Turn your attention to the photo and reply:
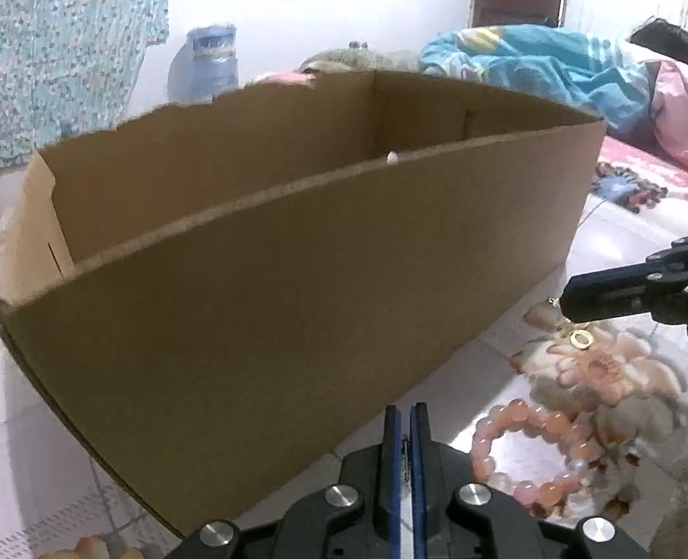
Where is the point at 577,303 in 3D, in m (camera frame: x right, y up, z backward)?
(0.105, -0.009, -0.157)

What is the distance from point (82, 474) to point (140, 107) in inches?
82.81

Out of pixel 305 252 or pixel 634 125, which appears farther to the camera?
pixel 634 125

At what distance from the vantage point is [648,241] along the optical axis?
0.27 meters

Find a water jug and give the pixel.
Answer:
(204, 65)

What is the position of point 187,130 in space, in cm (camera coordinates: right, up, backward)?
(-11.4, 10.8, -25.6)

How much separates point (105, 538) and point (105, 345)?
0.11 meters

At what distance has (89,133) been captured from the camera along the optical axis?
0.21 metres

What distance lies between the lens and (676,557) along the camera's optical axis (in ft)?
0.28

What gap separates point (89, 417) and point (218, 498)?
0.06 metres

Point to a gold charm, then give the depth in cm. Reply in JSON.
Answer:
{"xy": [579, 338], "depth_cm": 19.7}

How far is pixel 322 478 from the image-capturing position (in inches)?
5.53

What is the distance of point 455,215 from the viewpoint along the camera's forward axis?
12.6 centimetres

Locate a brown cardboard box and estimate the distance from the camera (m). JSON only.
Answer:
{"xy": [295, 276], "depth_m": 0.093}

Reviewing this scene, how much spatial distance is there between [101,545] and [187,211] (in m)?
0.23

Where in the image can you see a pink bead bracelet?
(533, 457)

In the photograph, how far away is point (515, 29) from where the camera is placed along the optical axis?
2.389 ft

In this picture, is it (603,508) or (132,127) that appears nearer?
(603,508)

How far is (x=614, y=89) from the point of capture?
541 millimetres

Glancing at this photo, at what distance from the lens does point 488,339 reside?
200mm

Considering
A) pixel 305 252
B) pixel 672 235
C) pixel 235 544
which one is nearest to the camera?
pixel 235 544

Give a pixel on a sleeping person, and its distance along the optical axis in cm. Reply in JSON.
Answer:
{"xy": [656, 53], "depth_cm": 50.7}
